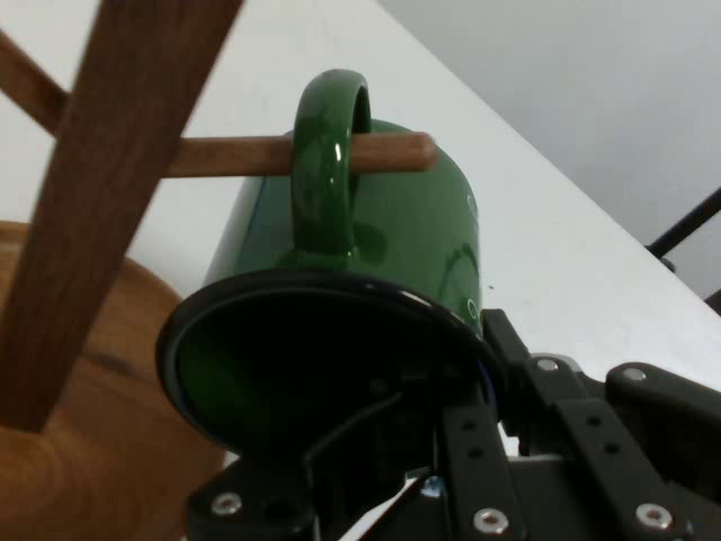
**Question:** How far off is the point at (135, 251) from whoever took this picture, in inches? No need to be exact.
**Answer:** Roughly 12 inches from the viewpoint.

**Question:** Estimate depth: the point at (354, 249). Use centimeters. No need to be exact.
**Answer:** Close to 15 centimeters.

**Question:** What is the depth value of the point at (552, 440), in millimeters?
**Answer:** 128 millimeters.

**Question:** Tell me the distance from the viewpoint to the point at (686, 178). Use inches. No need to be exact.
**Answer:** About 36 inches from the camera.

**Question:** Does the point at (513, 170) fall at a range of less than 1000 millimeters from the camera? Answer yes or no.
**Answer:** Yes

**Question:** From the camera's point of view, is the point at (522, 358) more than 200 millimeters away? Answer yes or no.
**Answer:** No

